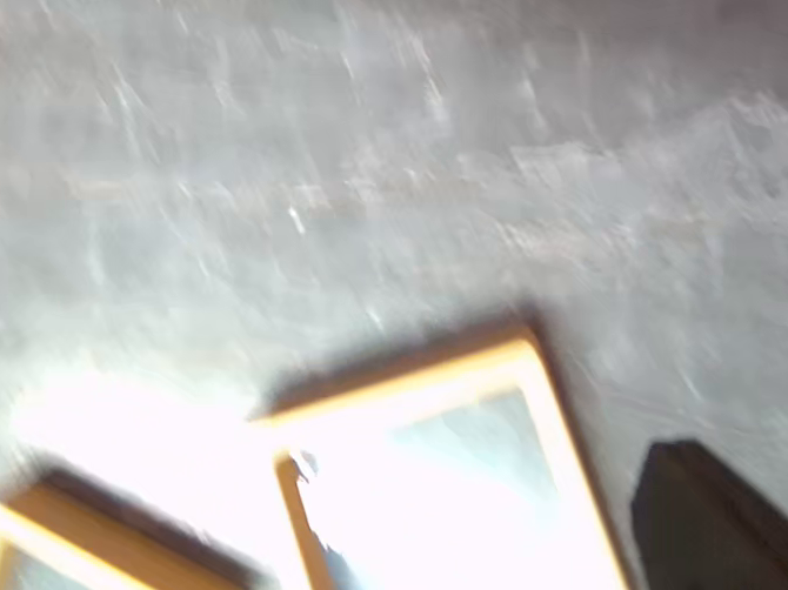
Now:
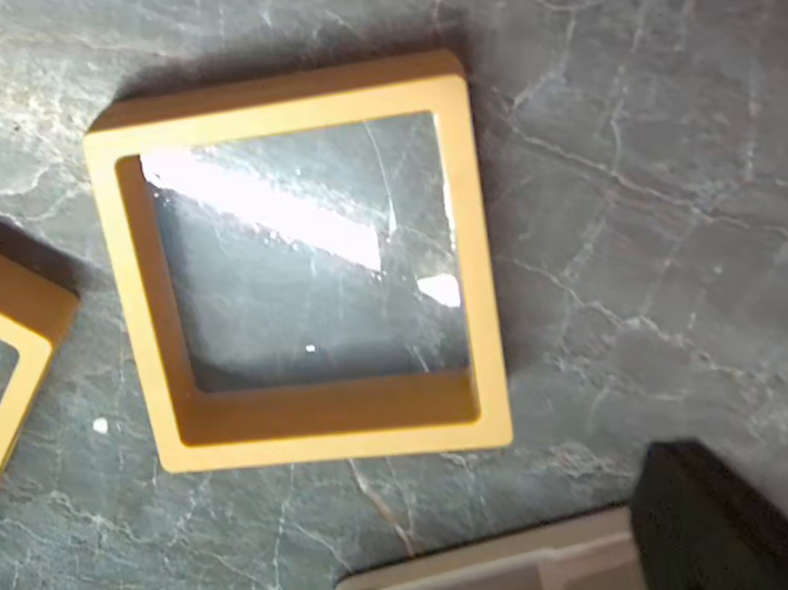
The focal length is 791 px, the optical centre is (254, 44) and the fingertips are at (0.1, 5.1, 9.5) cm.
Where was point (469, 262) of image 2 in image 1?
[584, 526]
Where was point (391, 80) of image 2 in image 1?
[473, 352]
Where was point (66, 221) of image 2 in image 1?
[238, 523]
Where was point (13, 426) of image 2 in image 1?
out of view
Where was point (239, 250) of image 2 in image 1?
[387, 538]
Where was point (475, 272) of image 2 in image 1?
[592, 535]
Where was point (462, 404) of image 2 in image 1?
out of view
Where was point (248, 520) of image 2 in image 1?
out of view
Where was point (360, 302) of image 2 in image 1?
[501, 579]
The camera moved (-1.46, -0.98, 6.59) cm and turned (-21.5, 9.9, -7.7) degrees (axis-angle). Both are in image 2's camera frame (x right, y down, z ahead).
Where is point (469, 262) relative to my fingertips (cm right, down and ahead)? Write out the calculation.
In image 1: (584, 526)
Lens distortion: small
Without the rotation = (584, 526) rotated by (21.5, -9.9, 7.7) degrees = (362, 193)
Parallax in x = 362 - 469 = -107 px
Pixels from centre = 362 - 254 = 108 px
Depth = (focal length × move right - pixels from centre × move ahead) / parallax = (791 × (-1.46) - 108 × 6.59) / (-107) = (-1154.86 - 711.72) / (-107) = -1866.58 / (-107) = 17.4 cm
Right of the camera ≈ 4.7 cm
Down from the camera ≈ 4.5 cm
From the fingertips = (right, down, depth) - fingertips = (4.7, 4.5, 17.4) - (0.1, 5.1, 9.5) = (4.6, -0.6, 7.9) cm
Between the fingers? no
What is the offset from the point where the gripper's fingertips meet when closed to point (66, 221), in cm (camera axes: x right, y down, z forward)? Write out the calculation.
In image 1: (238, 523)
Lens distortion: small, but non-square pixels can throw off triangulation
Estimated depth ≈ 21.4 cm
Right of the camera ≈ -5.1 cm
Down from the camera ≈ 4.5 cm
From the fingertips = (right, down, depth) - fingertips = (-5.1, 4.5, 21.4) - (0.1, 5.1, 9.5) = (-5.2, -0.6, 11.9) cm
Between the fingers? no
